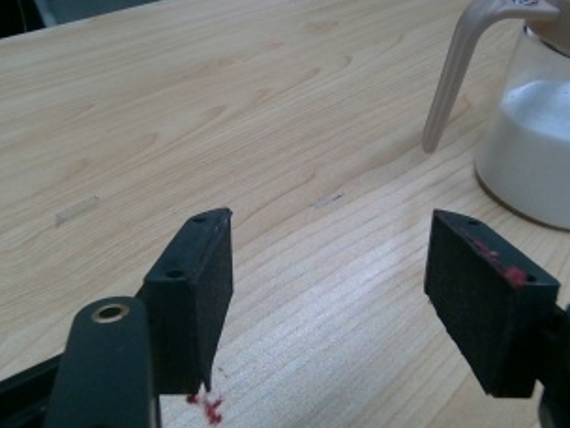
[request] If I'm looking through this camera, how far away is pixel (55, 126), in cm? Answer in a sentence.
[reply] Seen from the camera, pixel (55, 126) lies at a depth of 26.2cm.
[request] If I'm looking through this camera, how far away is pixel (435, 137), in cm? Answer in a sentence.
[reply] Seen from the camera, pixel (435, 137) lies at a depth of 18.9cm.
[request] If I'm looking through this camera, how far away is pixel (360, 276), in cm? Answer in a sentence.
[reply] Seen from the camera, pixel (360, 276) lies at a depth of 17.0cm.
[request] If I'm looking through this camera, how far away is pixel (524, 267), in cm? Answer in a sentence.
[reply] Seen from the camera, pixel (524, 267) lies at a depth of 7.2cm.
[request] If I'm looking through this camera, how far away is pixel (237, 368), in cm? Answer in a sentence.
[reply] Seen from the camera, pixel (237, 368) lies at a depth of 14.4cm.
